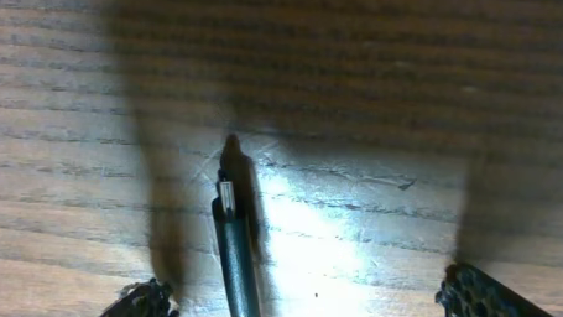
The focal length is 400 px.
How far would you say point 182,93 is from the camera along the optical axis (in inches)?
2.95

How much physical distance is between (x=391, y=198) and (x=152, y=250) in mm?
56

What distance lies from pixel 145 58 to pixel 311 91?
0.099 ft

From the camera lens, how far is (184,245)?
0.094 meters

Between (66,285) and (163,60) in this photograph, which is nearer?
(163,60)

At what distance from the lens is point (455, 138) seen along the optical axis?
7.5 cm

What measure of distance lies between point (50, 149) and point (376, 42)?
0.067 metres

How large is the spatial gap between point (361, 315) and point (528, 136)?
59mm

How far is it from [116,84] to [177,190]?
2.4cm

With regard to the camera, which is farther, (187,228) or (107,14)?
(187,228)

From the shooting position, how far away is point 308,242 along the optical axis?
91 mm

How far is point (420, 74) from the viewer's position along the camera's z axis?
7.0 cm

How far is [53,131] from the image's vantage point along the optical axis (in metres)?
0.081

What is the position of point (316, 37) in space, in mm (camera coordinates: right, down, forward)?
(6, -20, 68)

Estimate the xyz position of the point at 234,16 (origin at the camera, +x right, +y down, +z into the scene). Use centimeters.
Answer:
(-0.8, -2.4, 6.7)

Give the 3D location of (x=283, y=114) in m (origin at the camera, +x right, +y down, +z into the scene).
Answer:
(0.001, -0.008, 0.076)

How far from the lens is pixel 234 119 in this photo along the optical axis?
0.077 m

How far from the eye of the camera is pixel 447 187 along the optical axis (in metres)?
0.081

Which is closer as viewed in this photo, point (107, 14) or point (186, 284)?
point (107, 14)

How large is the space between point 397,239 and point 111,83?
67 millimetres

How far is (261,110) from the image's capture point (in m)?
0.076
